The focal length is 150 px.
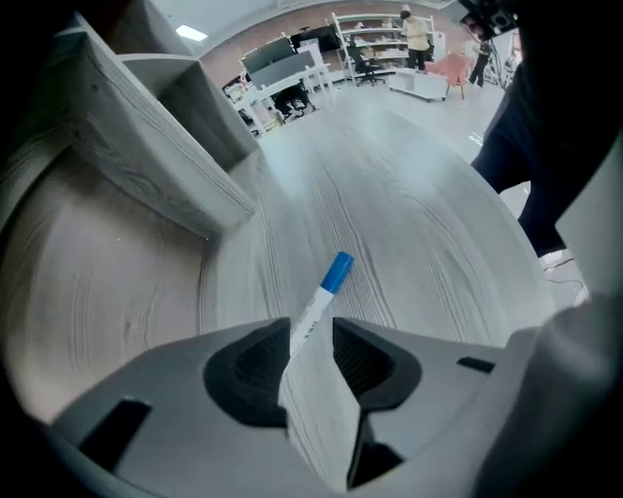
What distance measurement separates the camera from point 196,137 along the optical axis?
27.3 cm

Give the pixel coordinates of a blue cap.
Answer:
(325,291)

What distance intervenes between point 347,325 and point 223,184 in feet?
0.739

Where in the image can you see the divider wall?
(145, 146)

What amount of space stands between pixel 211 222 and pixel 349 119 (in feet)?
1.183

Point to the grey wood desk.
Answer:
[420,214]

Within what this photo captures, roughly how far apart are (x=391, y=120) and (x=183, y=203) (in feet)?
1.334

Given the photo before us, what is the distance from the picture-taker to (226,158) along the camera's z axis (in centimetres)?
34.7

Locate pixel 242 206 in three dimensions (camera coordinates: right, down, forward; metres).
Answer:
(-0.108, -0.063, 0.215)

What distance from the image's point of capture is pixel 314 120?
31.4cm

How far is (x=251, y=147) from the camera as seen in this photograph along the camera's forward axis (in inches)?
13.62

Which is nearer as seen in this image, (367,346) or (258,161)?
(367,346)

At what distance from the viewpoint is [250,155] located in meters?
0.339

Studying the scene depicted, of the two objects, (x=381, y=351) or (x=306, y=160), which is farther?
(x=306, y=160)

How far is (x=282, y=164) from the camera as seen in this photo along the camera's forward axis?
24.7 cm

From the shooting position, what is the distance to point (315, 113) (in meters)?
0.341

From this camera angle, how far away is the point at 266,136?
369 mm

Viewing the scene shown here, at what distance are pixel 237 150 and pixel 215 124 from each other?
0.091m

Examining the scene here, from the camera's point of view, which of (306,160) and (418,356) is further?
(306,160)

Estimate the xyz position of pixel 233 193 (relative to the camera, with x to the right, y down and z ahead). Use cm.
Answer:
(-11.6, -8.0, 19.6)
